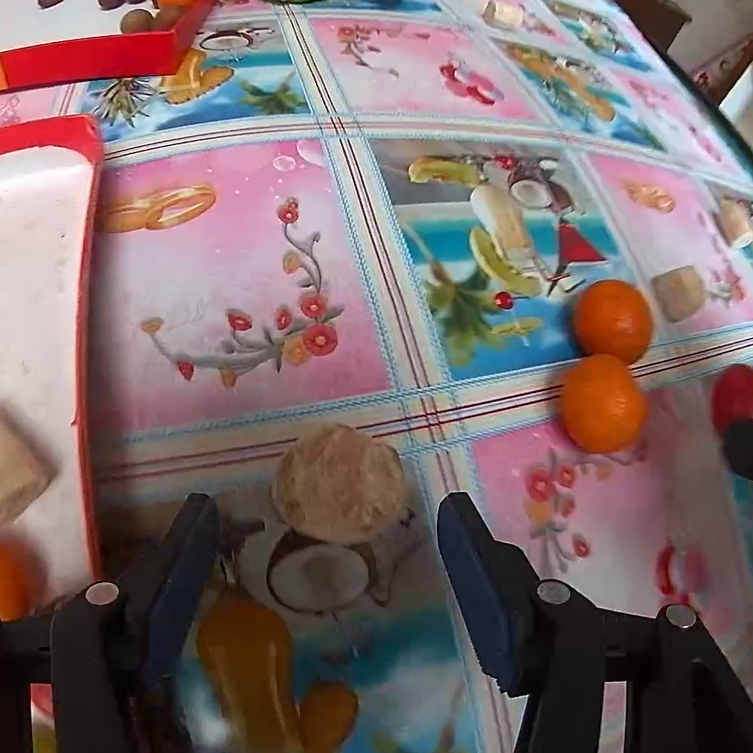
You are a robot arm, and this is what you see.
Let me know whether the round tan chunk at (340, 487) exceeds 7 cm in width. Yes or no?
no
